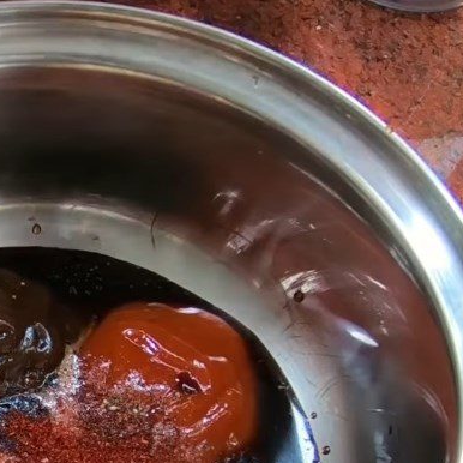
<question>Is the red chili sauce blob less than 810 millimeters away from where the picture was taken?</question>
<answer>yes</answer>
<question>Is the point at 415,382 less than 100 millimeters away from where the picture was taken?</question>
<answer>no</answer>
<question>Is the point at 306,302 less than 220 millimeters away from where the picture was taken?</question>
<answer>no</answer>
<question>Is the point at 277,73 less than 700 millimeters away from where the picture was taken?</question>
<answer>yes</answer>
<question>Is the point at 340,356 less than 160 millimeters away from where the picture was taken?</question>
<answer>no</answer>
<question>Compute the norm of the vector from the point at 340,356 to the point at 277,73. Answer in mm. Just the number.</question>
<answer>82</answer>
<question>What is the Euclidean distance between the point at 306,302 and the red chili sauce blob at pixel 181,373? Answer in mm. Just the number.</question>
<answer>42</answer>
